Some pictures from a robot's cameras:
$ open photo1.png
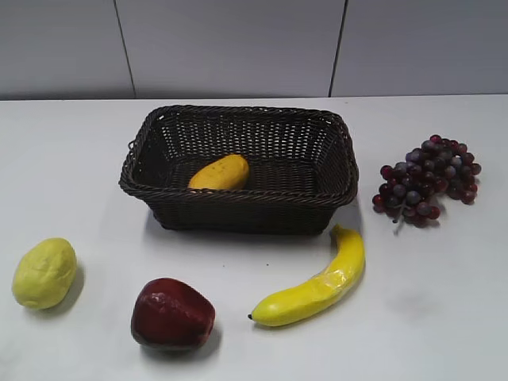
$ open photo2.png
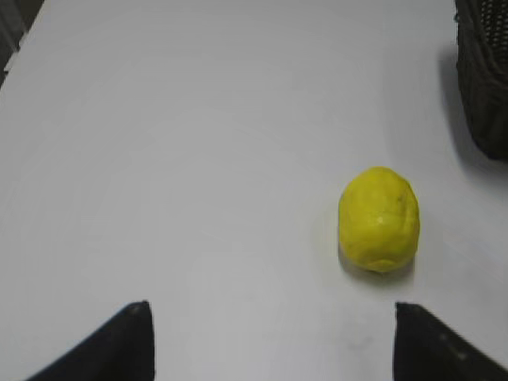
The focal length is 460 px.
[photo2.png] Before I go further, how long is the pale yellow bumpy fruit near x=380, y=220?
76 millimeters
